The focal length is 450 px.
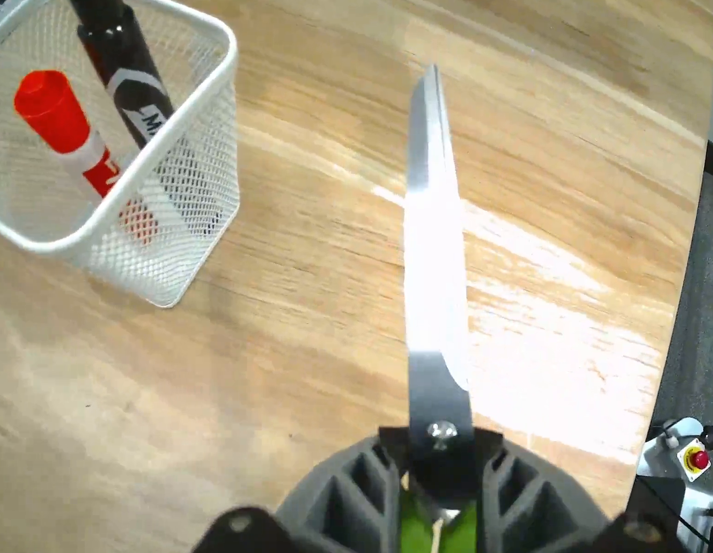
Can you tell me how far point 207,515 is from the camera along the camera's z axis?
20.2 centimetres

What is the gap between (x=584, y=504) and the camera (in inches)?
2.85

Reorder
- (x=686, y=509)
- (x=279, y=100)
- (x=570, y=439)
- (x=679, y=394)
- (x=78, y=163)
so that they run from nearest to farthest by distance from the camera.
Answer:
(x=78, y=163) → (x=570, y=439) → (x=279, y=100) → (x=686, y=509) → (x=679, y=394)

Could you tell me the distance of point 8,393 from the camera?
21.5 cm

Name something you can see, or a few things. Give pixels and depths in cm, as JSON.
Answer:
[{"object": "black marker", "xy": [113, 48], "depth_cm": 13.1}, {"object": "orange-capped marker", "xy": [61, 131], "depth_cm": 14.5}]

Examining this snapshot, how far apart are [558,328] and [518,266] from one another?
4.3cm

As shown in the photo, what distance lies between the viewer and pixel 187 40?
16.9 centimetres

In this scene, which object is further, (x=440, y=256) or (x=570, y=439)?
(x=570, y=439)

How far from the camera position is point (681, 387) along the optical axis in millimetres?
1001

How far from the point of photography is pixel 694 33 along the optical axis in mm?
355

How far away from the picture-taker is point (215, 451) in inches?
8.36

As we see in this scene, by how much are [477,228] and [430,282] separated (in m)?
0.162

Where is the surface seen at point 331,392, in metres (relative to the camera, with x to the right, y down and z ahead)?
(-0.014, 0.057, 0.225)

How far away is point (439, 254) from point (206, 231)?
0.143 meters

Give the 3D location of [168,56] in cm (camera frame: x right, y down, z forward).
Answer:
(-7.5, -8.6, 18.0)

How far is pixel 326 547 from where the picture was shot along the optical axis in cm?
7.1

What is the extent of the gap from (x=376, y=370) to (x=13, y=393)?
0.596 ft

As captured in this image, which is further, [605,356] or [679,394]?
[679,394]
